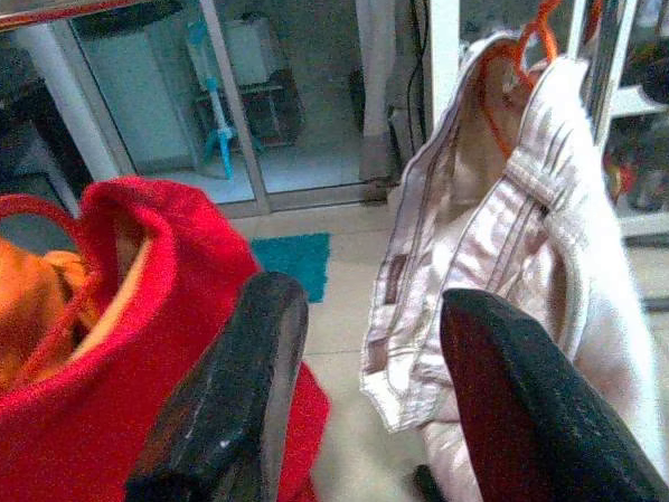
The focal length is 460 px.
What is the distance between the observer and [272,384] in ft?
0.220

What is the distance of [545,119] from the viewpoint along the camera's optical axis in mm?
276

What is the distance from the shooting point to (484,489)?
79mm

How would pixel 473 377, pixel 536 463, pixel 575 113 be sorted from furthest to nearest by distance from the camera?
pixel 575 113 > pixel 473 377 > pixel 536 463

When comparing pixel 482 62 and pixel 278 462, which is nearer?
pixel 278 462

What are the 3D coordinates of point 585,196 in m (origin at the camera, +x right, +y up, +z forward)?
(0.148, 0.032, 0.262)

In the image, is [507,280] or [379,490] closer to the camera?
[507,280]

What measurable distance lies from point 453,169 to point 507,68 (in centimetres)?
9.0

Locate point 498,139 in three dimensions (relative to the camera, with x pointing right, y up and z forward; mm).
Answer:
(129, 88, 353)

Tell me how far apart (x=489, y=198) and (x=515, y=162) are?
3.2 centimetres

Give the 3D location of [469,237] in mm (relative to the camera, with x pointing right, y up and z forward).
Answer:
(99, 10, 331)

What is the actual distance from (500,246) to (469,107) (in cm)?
12.3

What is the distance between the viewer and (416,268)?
0.421 meters

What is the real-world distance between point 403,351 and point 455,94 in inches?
9.56

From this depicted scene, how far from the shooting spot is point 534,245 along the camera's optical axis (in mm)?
291

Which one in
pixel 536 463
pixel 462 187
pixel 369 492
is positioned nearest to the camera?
pixel 536 463

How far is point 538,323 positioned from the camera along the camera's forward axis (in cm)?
7.9

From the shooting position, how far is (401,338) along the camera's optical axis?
1.452 ft

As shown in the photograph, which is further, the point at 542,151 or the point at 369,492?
the point at 369,492

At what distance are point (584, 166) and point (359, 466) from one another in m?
0.776

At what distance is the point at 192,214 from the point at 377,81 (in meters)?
1.072

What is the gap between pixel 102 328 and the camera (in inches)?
10.22

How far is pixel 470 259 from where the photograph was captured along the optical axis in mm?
332
